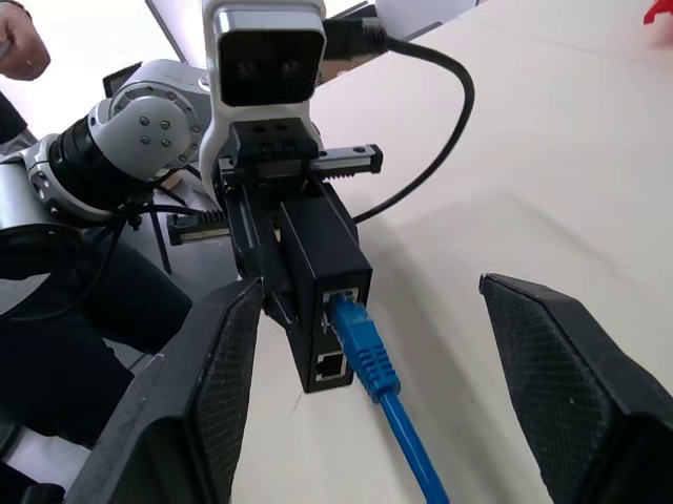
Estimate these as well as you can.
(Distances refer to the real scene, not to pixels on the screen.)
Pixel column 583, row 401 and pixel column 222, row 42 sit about 0.141 metres from each other.
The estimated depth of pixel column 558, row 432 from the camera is 0.070 metres.
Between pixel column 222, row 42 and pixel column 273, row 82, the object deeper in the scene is pixel column 273, row 82.
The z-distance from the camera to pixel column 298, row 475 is 0.213 metres.
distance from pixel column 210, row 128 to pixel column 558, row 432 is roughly 0.166 metres
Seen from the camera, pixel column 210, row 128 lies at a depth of 0.180 metres.
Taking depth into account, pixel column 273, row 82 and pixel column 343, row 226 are 0.063 metres apart.
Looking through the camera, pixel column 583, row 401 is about 0.062 metres away.
